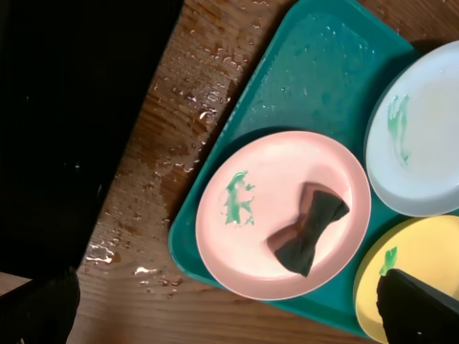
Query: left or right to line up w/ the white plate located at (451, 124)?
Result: right
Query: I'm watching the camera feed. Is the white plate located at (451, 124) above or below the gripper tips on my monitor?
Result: above
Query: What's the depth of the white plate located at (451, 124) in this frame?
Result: 0.337m
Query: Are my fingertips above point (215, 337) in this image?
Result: yes
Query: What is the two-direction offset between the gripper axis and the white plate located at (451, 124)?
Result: 0.243m right, then 0.028m down
